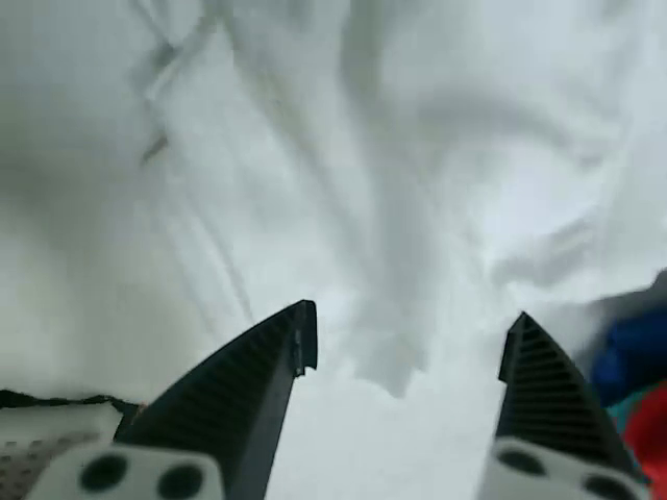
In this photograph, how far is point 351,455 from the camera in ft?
0.712

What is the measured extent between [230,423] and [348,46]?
0.123 m

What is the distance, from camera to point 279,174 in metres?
0.170

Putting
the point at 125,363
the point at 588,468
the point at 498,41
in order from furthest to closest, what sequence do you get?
the point at 125,363, the point at 498,41, the point at 588,468

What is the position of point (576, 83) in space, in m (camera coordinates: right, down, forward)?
(0.080, -0.057, 0.161)

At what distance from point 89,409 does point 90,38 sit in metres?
0.144

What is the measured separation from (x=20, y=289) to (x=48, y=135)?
6.3 cm

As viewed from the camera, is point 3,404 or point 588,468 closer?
point 588,468

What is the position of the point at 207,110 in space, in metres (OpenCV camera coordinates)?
(-0.047, -0.048, 0.161)

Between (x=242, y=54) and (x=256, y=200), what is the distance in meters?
0.049

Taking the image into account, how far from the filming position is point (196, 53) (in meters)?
0.155

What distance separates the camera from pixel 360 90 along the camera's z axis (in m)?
0.160

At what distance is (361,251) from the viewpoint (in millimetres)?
182

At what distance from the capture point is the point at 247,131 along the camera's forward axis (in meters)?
0.164

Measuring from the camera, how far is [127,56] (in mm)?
155

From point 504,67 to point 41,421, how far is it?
0.225m

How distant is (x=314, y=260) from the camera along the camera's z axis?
0.183m

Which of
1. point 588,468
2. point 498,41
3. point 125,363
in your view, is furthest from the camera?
point 125,363

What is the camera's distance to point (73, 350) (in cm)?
19.3

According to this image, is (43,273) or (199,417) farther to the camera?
(43,273)

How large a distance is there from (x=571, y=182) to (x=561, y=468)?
12.7cm

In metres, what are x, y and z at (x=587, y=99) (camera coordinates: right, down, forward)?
(0.084, -0.052, 0.163)

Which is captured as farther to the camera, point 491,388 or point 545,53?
point 491,388
